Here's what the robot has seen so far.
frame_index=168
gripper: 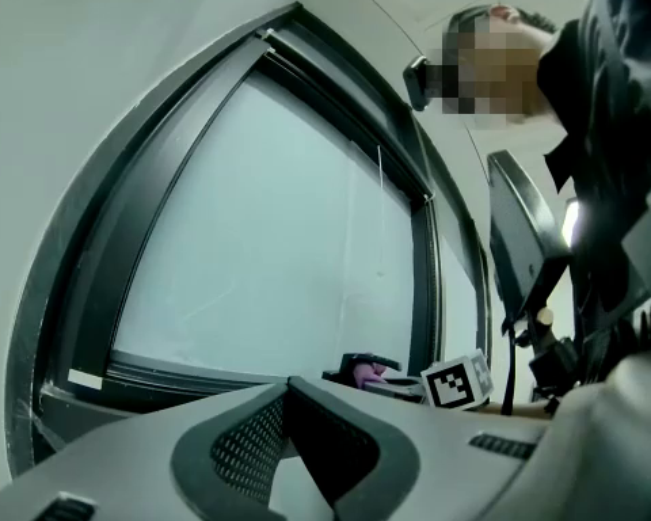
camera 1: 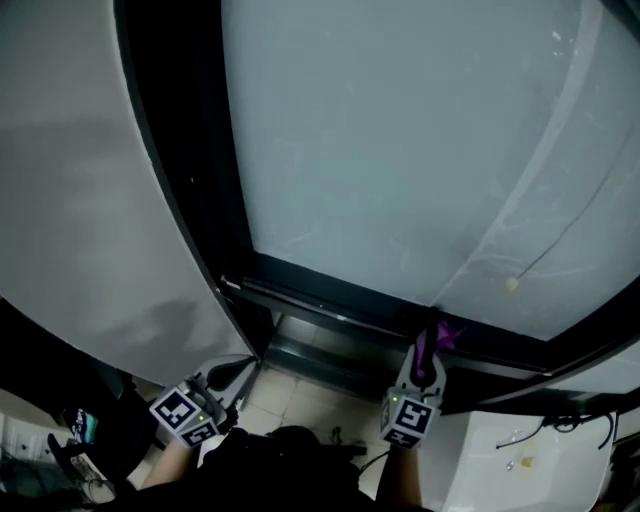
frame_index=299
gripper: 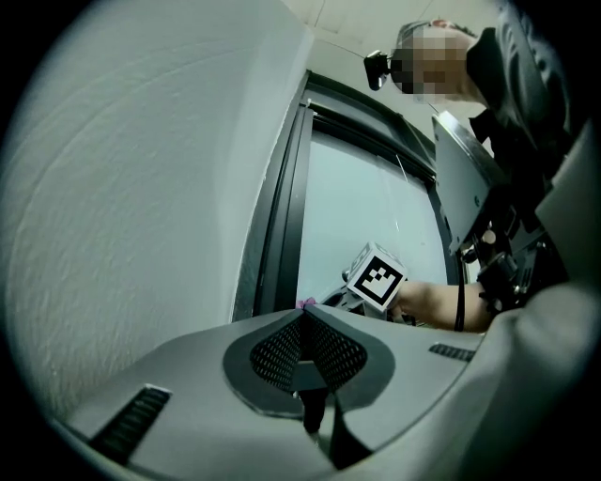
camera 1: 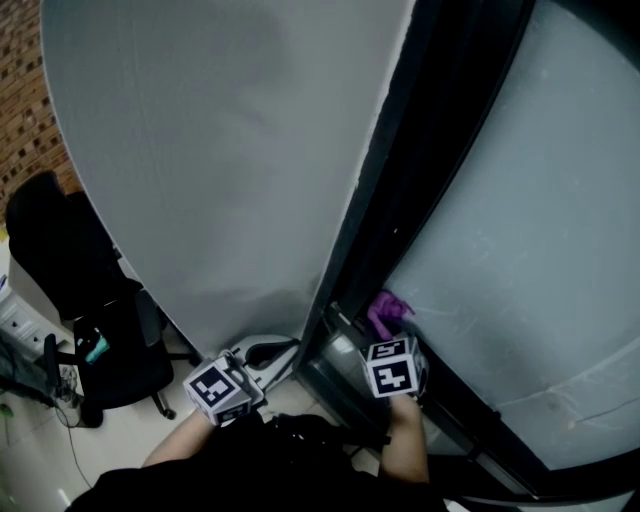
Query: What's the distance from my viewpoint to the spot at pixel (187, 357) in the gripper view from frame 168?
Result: Roughly 22.5cm.
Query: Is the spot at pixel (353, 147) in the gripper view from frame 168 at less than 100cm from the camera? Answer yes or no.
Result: yes
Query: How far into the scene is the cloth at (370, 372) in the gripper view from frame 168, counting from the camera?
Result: The depth is 33.9cm.
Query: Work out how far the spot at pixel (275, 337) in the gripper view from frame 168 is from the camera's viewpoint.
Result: Its depth is about 33.2cm.
